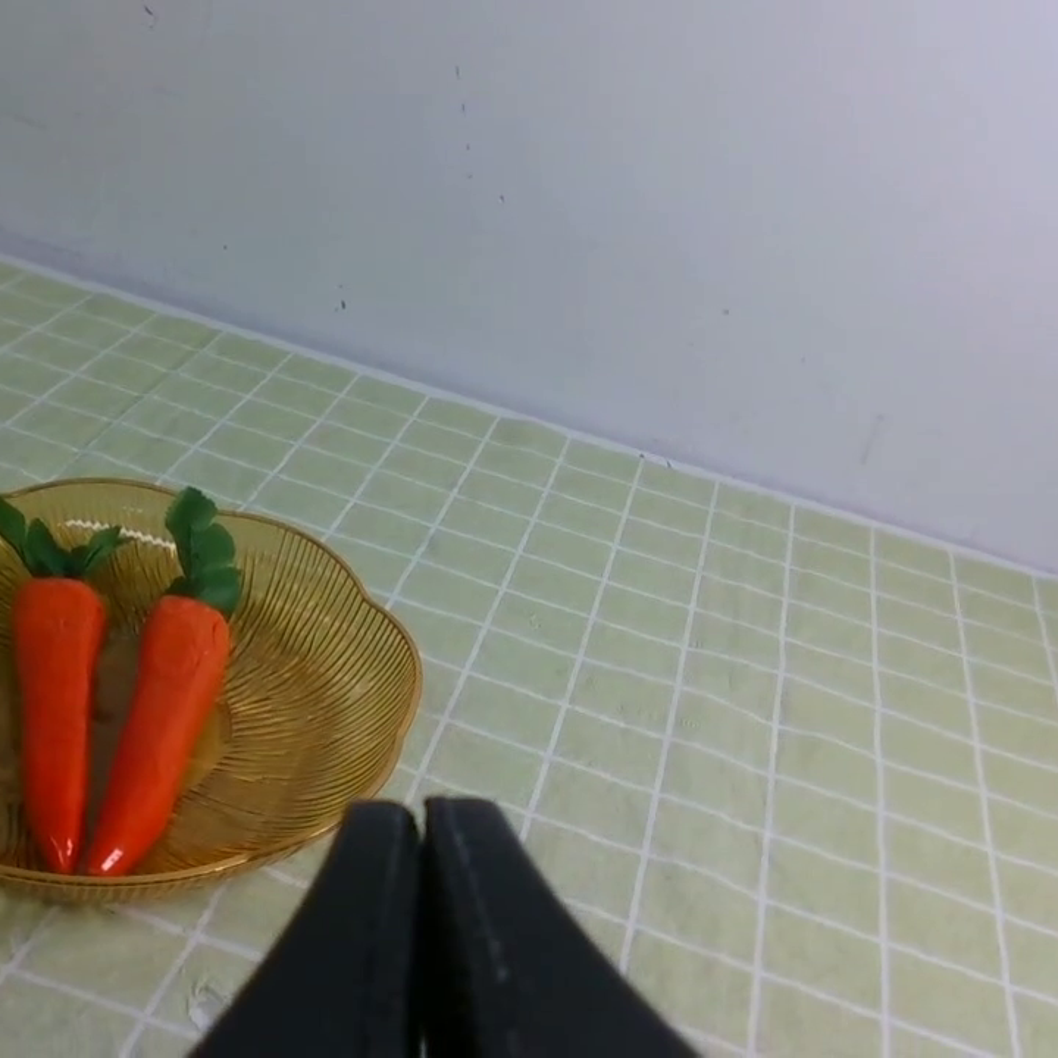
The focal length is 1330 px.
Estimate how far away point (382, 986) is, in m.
0.084
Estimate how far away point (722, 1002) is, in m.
0.489
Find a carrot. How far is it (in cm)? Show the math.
Position in the image: (185, 626)
Edges: (137, 680), (217, 699)
Size in the image = sqrt((217 - 137)**2 + (699 - 680)**2) = 82 px
Real size ~ 3.3 cm
Distance from the camera = focal length * real size / size in the image = 1330 * 3.3 / 82 = 53.5 cm
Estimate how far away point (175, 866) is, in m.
0.479
